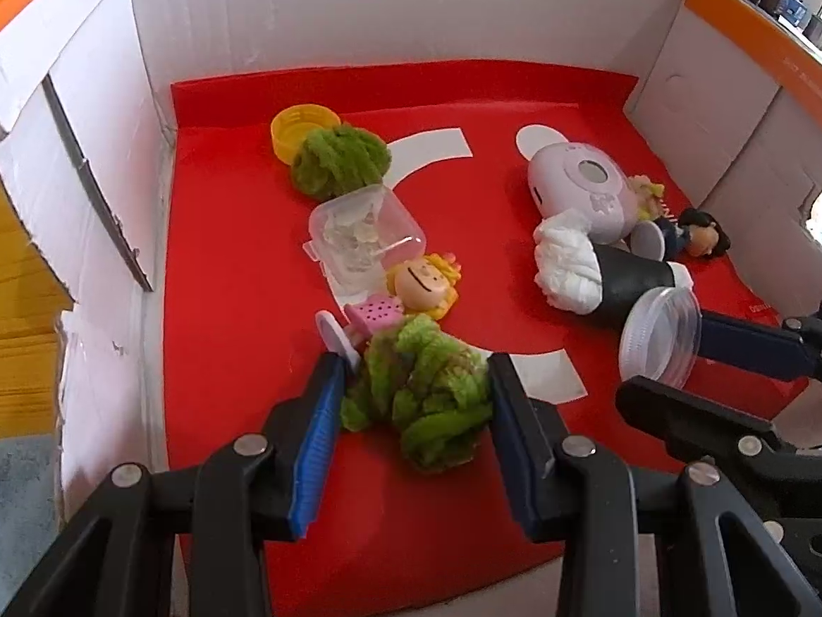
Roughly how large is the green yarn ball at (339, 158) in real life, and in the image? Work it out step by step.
Physical size ≈ 3.8 cm
Endpoints: (291, 175), (384, 144)
Size in pixels = sqrt((384 - 291)^2 + (175 - 144)^2) = 98 px
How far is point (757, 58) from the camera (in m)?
0.146
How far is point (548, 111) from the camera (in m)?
0.228
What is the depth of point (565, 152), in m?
0.176
